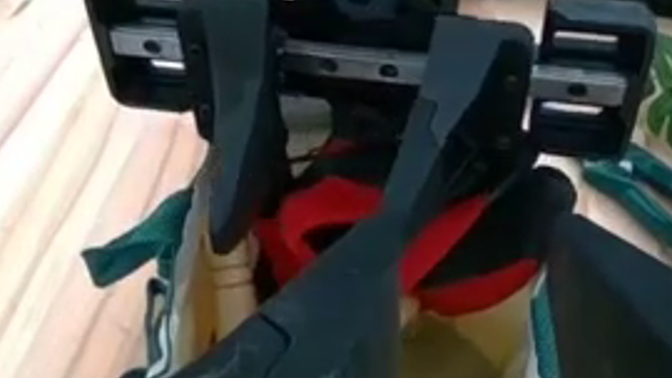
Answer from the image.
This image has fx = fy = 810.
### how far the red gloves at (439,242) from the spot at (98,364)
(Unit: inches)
about 8.8 inches

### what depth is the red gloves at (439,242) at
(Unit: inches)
about 9.2 inches

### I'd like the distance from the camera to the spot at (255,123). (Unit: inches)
about 9.1 inches

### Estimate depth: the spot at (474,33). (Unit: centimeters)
about 24.1 centimeters

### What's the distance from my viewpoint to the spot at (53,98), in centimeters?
about 51.2 centimeters

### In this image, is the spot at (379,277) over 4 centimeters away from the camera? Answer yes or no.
yes

